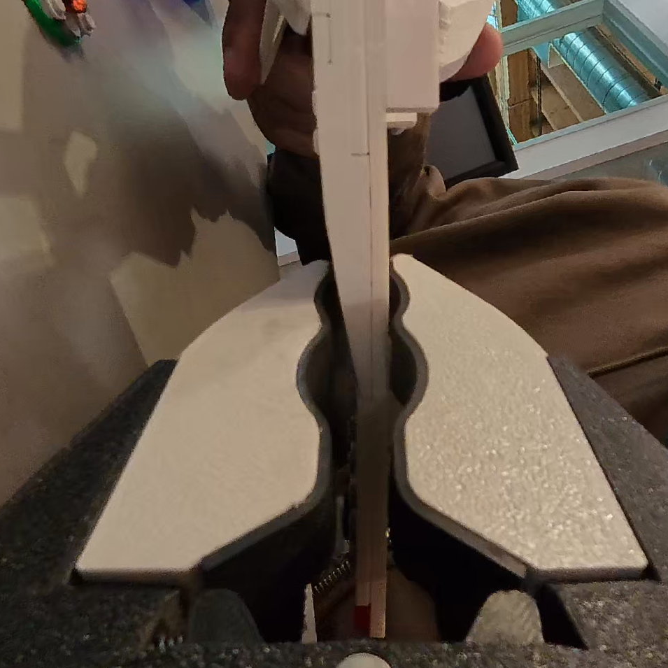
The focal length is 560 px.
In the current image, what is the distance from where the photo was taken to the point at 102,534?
0.230 ft

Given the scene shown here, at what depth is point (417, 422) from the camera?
0.271 feet

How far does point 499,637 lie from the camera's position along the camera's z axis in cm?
5.7

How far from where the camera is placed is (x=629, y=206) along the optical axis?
347 mm

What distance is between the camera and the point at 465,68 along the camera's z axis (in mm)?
208

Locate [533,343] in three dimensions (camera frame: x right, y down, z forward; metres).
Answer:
(0.035, 0.001, 0.096)

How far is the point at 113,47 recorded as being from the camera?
226mm

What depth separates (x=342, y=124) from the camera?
0.321 feet

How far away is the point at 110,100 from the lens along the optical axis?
8.28 inches

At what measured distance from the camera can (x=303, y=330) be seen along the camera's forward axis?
10.2cm

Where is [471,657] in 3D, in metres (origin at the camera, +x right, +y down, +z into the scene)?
(0.013, 0.030, 0.053)
